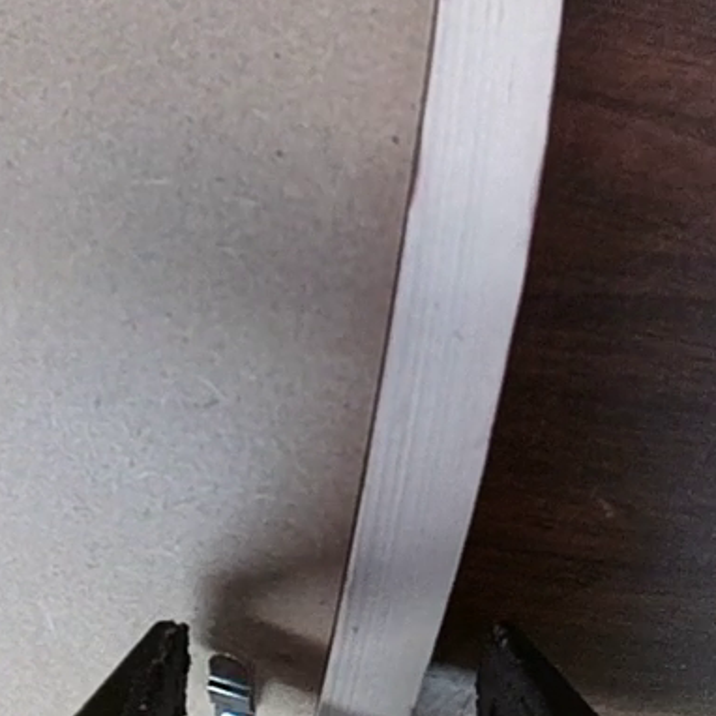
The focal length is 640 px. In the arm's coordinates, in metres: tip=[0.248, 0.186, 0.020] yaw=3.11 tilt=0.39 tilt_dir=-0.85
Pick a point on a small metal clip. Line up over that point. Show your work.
Small metal clip: at (231, 688)
Where the gripper would land: (332, 659)
Error right in the picture ≈ -0.021 m
Error up in the picture ≈ -0.015 m
Picture right, in the arm's axes = (cos(yaw), sin(yaw)) = (cos(3.11), sin(3.11)) = (-1.000, 0.032)
Picture up, in the arm's axes = (-sin(yaw), cos(yaw)) = (-0.032, -1.000)
Move = error right × picture right + error up × picture up = -0.021 × (-1.000, 0.032) + (-0.015) × (-0.032, -1.000) = (0.021, 0.014) m
Goal = tip + move = (0.248, 0.186) + (0.021, 0.014) = (0.269, 0.200) m
Length of the move = √(0.021² + 0.014²) = 0.025 m
Lined up already (within 0.02 m)? 0.025 ≥ 0.02, so no
